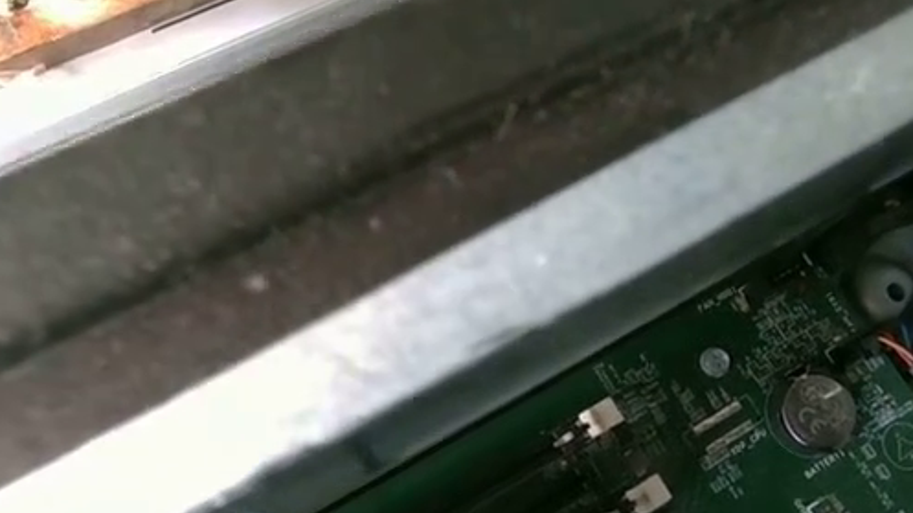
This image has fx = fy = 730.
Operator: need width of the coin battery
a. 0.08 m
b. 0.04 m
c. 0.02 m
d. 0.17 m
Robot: c. 0.02 m
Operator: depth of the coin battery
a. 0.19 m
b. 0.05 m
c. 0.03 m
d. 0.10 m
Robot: a. 0.19 m
